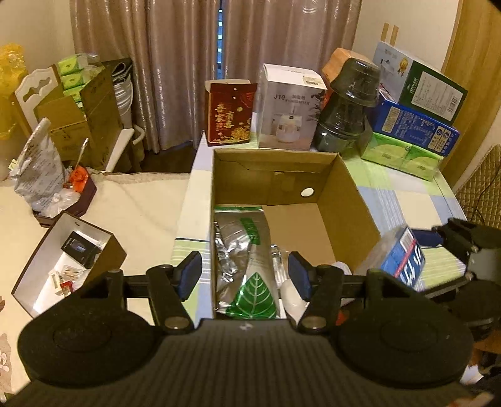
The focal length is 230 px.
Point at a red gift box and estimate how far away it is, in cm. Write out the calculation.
Location: (230, 112)
Opposite edges: (207, 112), (252, 112)
Size in pixels = 252 − 207 = 45 px
Actual size ≈ 10.1 cm
Depth = focal length × actual size / size in pixels = 230 × 10.1 / 45 = 51.6 cm
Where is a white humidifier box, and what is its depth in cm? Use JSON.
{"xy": [291, 106], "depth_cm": 48.8}
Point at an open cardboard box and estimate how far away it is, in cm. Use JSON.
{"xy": [354, 200], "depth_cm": 32.8}
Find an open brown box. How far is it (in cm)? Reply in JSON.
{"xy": [63, 260], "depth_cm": 57.1}
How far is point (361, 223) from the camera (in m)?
0.311
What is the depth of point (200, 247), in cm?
38.2
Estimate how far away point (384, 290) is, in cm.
7.9
